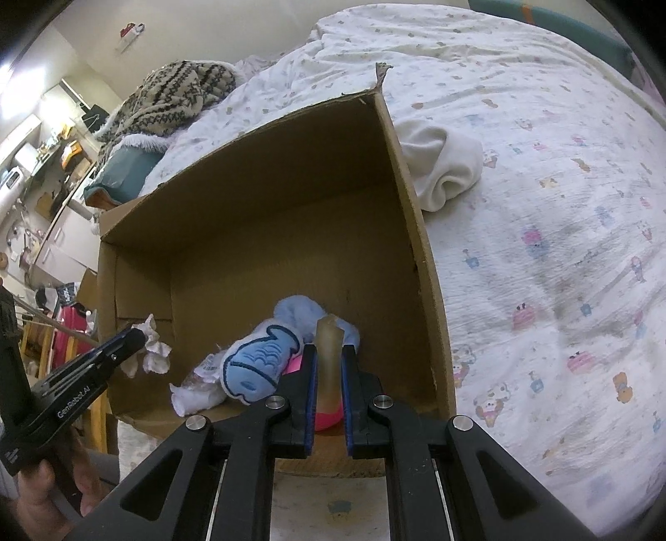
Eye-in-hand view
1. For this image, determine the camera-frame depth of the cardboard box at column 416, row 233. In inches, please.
3.9 in.
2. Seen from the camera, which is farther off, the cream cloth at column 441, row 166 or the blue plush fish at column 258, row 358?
The cream cloth.
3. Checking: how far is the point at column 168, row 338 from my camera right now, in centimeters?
25.5 cm.
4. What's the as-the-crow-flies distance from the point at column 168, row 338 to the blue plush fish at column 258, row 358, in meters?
0.178 m.
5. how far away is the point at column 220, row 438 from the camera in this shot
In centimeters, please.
6.2 cm.
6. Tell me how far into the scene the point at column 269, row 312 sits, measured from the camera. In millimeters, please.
222 mm.
